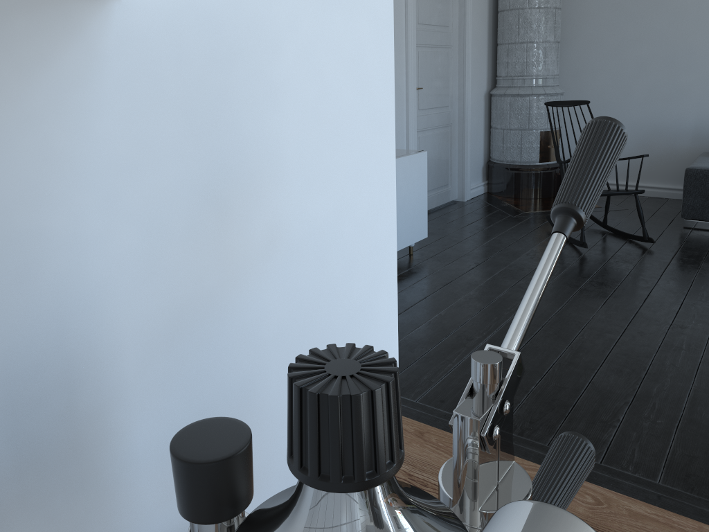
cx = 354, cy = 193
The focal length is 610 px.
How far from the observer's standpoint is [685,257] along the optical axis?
408 cm

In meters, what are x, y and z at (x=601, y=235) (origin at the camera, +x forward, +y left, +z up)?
(4.67, -1.89, -0.32)

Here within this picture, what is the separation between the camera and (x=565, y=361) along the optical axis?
8.82 ft

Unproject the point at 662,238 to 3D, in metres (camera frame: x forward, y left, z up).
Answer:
(4.53, -2.29, -0.34)

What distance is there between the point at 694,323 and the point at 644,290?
0.46 metres

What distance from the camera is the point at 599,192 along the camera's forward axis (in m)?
0.34

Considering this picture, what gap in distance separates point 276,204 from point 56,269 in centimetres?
19

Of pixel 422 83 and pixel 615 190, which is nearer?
pixel 615 190

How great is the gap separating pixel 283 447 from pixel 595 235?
14.8ft

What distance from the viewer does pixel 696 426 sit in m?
2.19

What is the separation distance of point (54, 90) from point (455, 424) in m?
0.29

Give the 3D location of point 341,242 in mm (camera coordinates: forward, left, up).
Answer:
(602, 13, -49)

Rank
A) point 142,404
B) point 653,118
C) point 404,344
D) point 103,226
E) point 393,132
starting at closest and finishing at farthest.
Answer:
point 103,226 < point 142,404 < point 393,132 < point 404,344 < point 653,118

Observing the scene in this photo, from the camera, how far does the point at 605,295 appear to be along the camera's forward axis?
11.3 feet

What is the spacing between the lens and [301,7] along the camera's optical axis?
523 millimetres

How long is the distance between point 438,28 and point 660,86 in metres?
2.22

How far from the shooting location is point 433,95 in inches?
214

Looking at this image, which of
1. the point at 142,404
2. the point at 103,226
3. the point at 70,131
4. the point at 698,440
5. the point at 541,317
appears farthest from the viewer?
the point at 541,317

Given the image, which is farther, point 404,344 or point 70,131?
point 404,344

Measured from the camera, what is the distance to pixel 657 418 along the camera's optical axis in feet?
7.34

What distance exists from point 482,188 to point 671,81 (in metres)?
2.00

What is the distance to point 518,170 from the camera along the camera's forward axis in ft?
19.7
